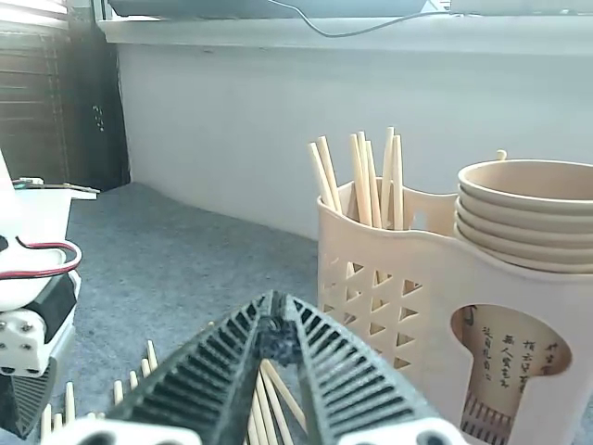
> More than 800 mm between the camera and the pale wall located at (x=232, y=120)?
no
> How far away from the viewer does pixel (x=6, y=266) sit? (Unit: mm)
181 mm
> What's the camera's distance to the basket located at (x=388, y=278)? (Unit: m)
0.210 m
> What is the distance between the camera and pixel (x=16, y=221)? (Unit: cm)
18.7 cm
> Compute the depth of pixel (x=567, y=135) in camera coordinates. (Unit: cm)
39.0 cm
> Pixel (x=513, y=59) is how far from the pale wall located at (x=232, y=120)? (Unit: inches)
14.4 in
